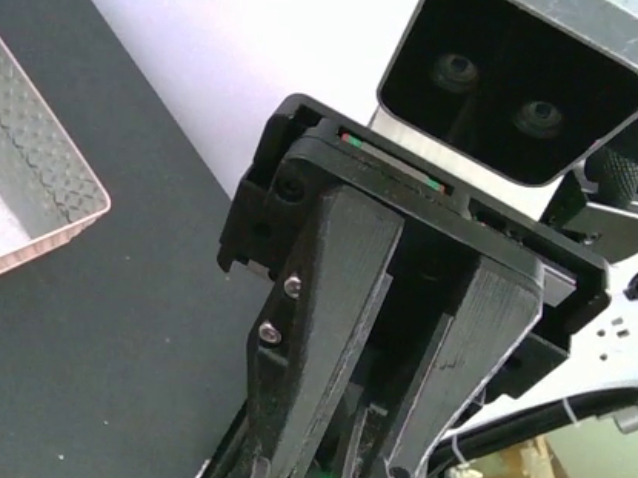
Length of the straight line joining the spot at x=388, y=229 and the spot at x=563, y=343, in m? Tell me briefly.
approx 0.068 m
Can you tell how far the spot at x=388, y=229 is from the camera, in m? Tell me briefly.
Close to 0.139 m.
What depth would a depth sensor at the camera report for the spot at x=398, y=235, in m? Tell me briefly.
0.139 m, roughly.
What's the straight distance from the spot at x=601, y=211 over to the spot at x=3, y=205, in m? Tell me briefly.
Best guess: 0.390 m.
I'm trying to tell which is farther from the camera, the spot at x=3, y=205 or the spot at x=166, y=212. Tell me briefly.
The spot at x=166, y=212, by depth.
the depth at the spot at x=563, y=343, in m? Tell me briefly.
Estimated at 0.167 m.
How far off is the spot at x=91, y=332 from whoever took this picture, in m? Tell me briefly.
0.441 m from the camera.
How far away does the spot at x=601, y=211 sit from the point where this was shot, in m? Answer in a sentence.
I'd say 0.225 m.
